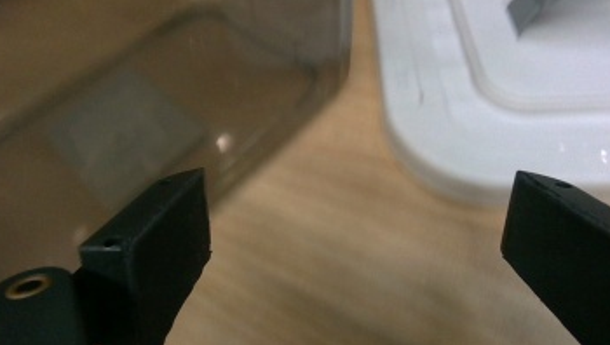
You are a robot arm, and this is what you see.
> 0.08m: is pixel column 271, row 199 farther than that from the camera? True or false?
True.
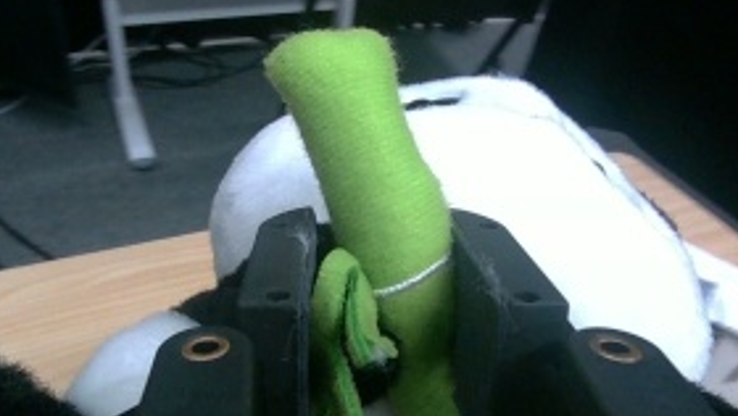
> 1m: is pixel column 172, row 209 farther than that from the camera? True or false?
True.
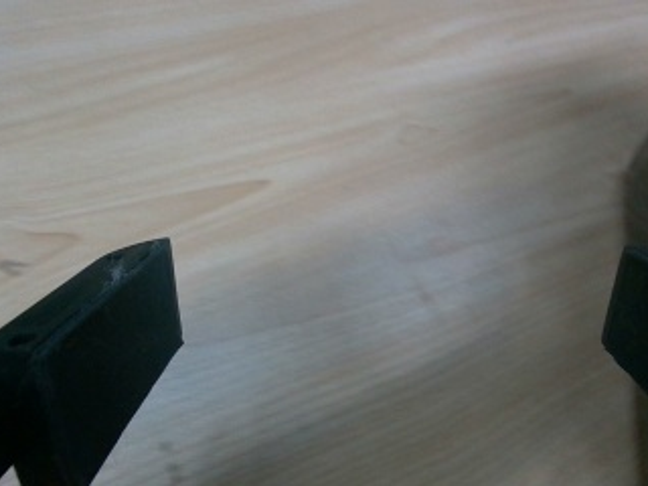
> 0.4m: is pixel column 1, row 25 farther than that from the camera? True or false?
False.
